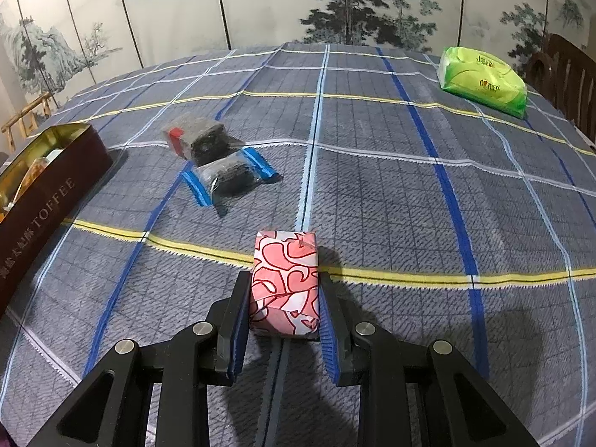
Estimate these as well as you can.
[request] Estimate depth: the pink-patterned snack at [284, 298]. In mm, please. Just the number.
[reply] 104
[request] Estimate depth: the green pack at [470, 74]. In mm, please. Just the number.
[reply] 240
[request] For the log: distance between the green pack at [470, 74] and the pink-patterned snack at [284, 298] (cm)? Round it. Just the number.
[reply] 35
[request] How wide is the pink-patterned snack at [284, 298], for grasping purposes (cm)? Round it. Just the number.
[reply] 3
